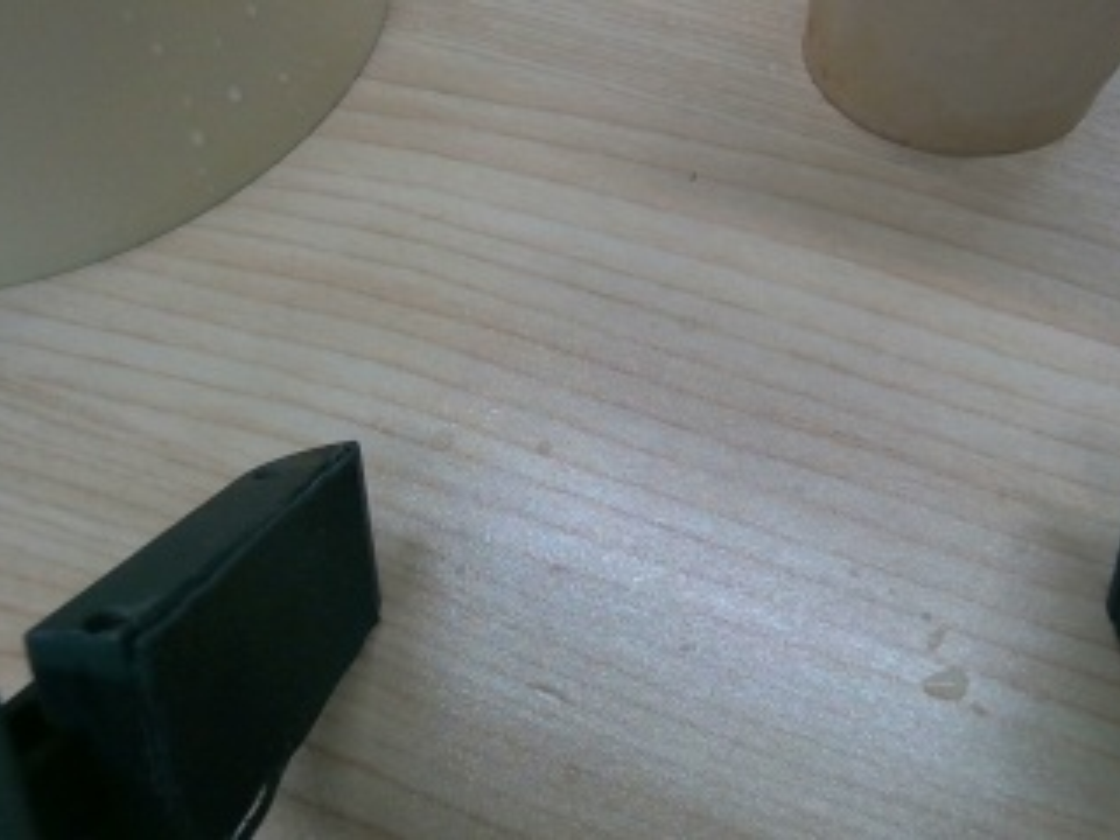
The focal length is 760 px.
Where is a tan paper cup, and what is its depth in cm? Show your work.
Position in the image: (971, 78)
Endpoints: (813, 77), (1107, 77)
Size in pixels = 1107 - 813 = 294 px
Actual size ≈ 4.7 cm
Depth = focal length × actual size / size in pixels = 760 × 4.7 / 294 = 12.1 cm
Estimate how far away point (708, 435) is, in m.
0.11
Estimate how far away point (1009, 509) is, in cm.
10.4
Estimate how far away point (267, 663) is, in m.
0.07
